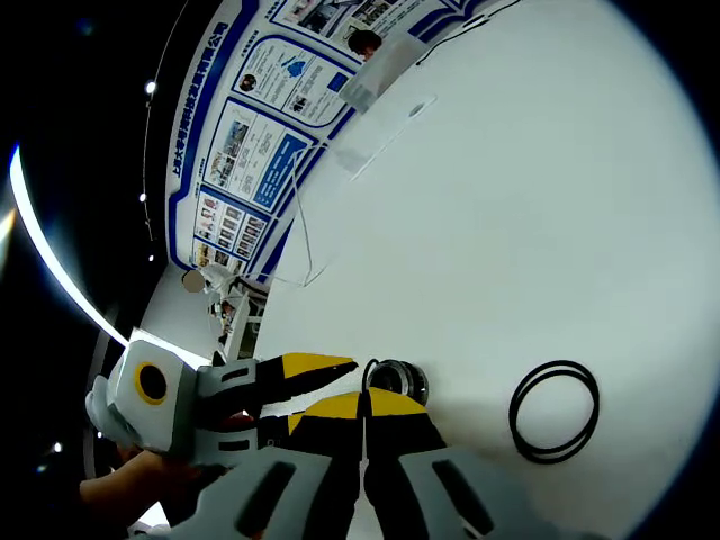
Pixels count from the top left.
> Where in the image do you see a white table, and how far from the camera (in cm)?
[506, 203], 14 centimetres
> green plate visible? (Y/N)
N.
